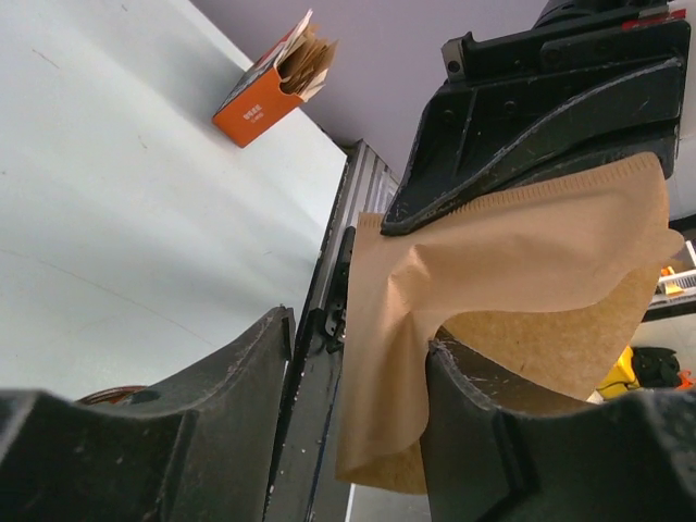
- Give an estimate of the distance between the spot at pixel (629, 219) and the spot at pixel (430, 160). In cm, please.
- Roughly 8.5 cm.
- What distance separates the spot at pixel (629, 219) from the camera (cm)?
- Roughly 12.8 cm.
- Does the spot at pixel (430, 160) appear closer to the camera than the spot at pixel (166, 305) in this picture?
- Yes.
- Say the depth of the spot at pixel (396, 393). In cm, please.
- Roughly 12.5 cm.
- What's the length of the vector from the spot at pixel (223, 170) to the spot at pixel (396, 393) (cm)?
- Roughly 49.3 cm.
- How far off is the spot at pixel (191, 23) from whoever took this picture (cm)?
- Roughly 59.2 cm.
